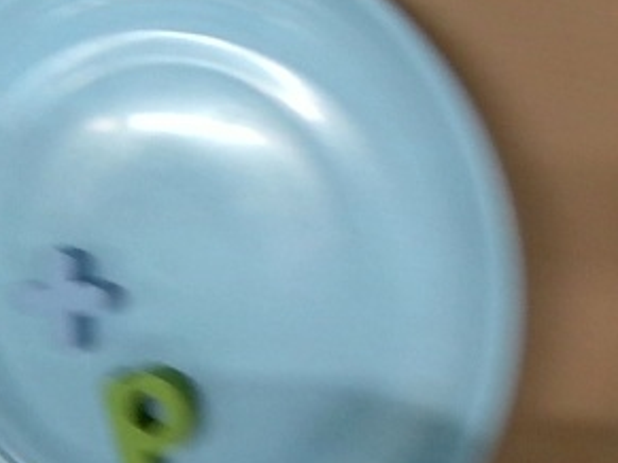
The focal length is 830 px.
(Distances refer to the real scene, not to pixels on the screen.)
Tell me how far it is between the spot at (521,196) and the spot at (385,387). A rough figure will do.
6 centimeters
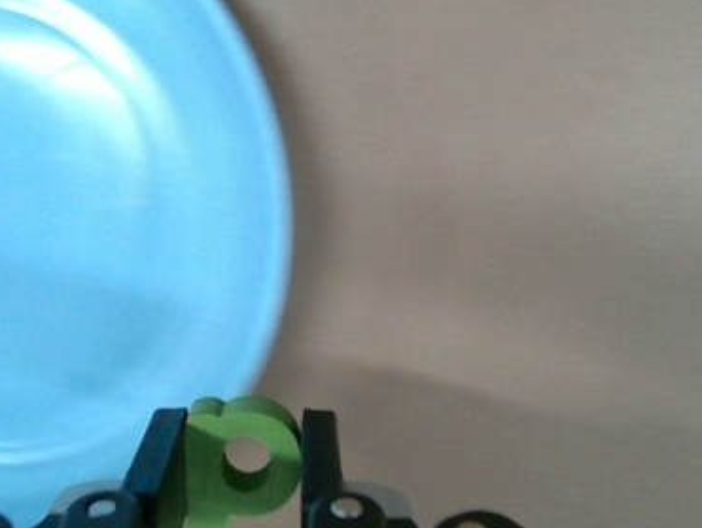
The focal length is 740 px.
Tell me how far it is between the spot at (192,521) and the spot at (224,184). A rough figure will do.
9 centimeters
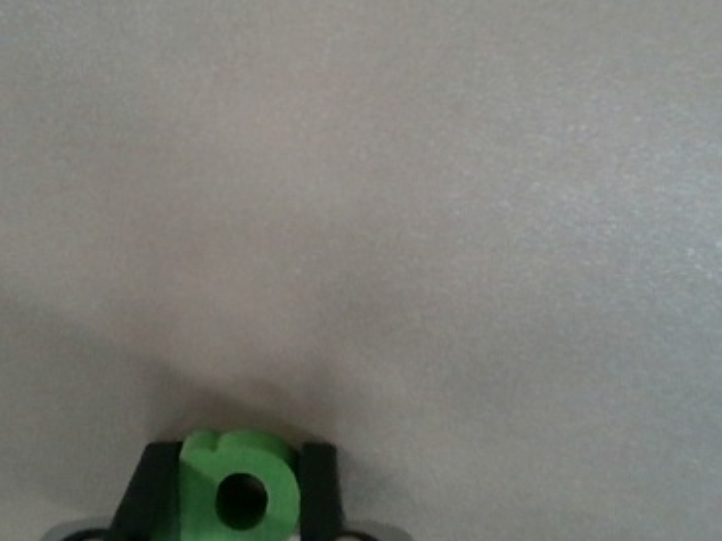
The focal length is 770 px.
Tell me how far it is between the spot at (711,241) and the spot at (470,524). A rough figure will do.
7 centimeters
